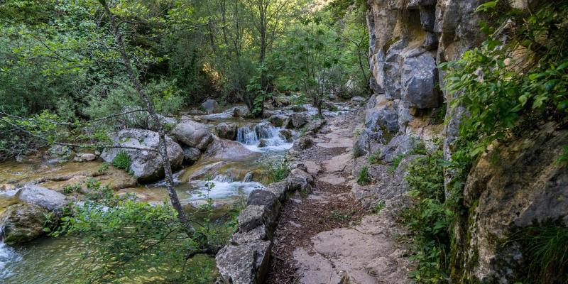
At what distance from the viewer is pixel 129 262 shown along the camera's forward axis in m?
3.54

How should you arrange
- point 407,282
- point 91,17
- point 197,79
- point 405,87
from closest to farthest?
point 407,282 < point 91,17 < point 405,87 < point 197,79

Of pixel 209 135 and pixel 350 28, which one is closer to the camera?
pixel 209 135

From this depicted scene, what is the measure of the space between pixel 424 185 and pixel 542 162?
1.73m

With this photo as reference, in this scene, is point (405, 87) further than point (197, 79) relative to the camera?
No

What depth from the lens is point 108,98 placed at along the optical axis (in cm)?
1088

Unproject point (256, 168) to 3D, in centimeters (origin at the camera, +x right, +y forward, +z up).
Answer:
(-87, 931, -85)

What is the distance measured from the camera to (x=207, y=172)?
9383 mm

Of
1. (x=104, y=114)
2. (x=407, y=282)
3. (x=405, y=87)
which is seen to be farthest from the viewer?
(x=104, y=114)

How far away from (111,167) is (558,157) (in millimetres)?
10581

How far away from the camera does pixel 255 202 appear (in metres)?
4.63

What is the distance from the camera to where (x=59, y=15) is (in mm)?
13055

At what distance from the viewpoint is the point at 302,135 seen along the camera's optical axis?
1164 cm

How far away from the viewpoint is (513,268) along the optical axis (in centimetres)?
183

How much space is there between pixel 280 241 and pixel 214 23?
13769 mm

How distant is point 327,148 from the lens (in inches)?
376

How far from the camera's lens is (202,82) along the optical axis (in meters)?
18.7

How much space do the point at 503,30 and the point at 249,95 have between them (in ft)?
46.3

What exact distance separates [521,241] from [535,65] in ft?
3.85

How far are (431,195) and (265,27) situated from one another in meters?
15.0

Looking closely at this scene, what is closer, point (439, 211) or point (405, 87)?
point (439, 211)

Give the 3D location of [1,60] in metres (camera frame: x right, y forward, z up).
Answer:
(-9.77, 10.07, 2.81)

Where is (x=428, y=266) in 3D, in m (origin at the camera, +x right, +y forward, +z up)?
(1.34, 2.71, -1.16)
